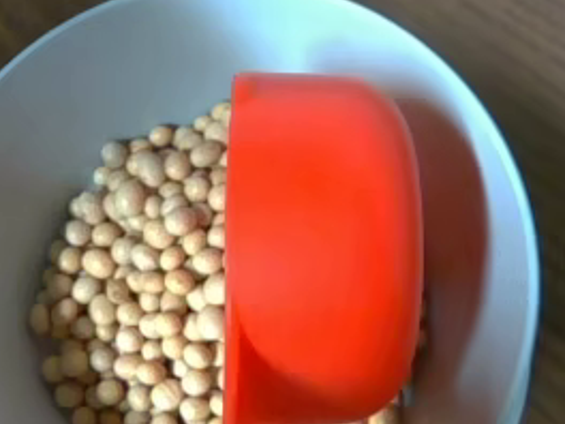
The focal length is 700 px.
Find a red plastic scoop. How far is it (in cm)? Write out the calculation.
Pixel: (324, 202)
Edges: (228, 297), (418, 300)
Span in the image = √((418 − 228)² + (300 − 297)²) = 190 px
Actual span ≈ 2.8 cm
Distance from the camera = focal length × actual span ÷ span in the image = 700 × 2.8 ÷ 190 = 10.3 cm
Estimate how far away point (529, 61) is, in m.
0.216
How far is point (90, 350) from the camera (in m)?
0.168
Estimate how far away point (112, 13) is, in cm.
14.4
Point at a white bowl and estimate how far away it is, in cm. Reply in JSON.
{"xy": [133, 65], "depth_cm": 15.7}
